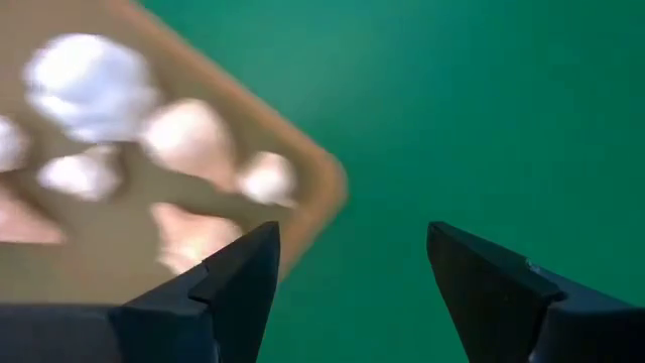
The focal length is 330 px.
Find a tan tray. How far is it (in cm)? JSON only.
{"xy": [102, 268], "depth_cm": 22.2}
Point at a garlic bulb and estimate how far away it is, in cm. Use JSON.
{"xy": [93, 92], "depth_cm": 16.4}
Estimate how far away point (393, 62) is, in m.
0.234
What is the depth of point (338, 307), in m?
0.247
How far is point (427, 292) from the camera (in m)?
0.254
